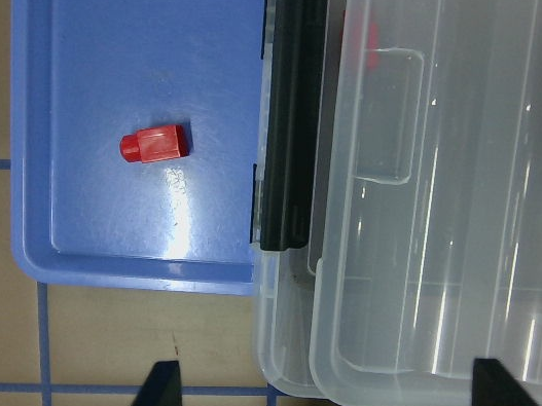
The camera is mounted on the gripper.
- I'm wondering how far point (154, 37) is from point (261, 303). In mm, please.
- 288 millimetres.
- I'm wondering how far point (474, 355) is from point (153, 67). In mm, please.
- 376 millimetres.
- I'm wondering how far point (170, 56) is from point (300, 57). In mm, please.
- 209 millimetres.
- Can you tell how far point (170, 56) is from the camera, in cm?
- 46.3 centimetres.
